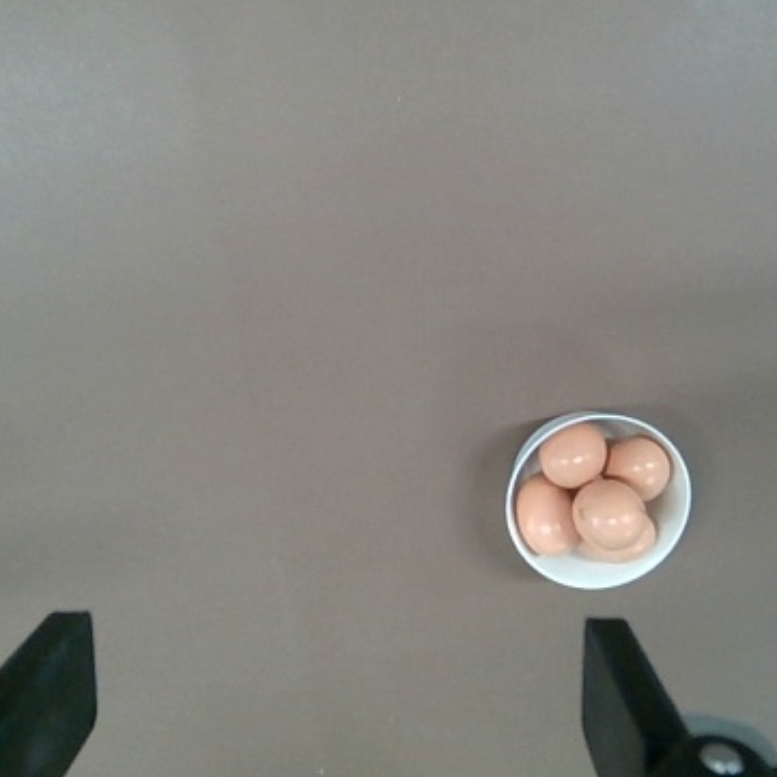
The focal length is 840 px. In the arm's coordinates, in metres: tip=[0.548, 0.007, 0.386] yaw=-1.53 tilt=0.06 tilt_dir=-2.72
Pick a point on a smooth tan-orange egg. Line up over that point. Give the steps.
Smooth tan-orange egg: at (638, 459)
Spot straight below the gripper: (364, 321)
Offset right in the picture ≈ 0.170 m
Offset up in the picture ≈ -0.084 m
Picture right, in the arm's axes = (cos(yaw), sin(yaw)) = (cos(-1.53), sin(-1.53)) = (0.041, -0.999)
Picture up, in the arm's axes = (-sin(yaw), cos(yaw)) = (0.999, 0.041)
Move = offset right × picture right + offset up × picture up = 0.170 × (0.041, -0.999) + (-0.084) × (0.999, 0.041) = (-0.077, -0.173) m
Goal = tip + move = (0.548, 0.007) + (-0.077, -0.173) = (0.471, -0.166) m
Length of the move = √((-0.077)² + (-0.173)²) = 0.189 m
Lined up already (within 0.02 m)? 0.189 ≥ 0.02, so no
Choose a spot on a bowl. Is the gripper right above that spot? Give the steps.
Bowl: at (571, 571)
Spot straight below the gripper: (364, 321)
Offset right in the picture ≈ 0.130 m
Offset up in the picture ≈ -0.158 m
Picture right, in the arm's axes = (cos(yaw), sin(yaw)) = (cos(-1.53), sin(-1.53)) = (0.041, -0.999)
Picture up, in the arm's axes = (-sin(yaw), cos(yaw)) = (0.999, 0.041)
Move = offset right × picture right + offset up × picture up = 0.130 × (0.041, -0.999) + (-0.158) × (0.999, 0.041) = (-0.153, -0.136) m
Goal = tip + move = (0.548, 0.007) + (-0.153, -0.136) = (0.395, -0.129) m
Length of the move = √((-0.153)² + (-0.136)²) = 0.205 m
Lined up (within 0.02 m)? 0.205 ≥ 0.02, so no
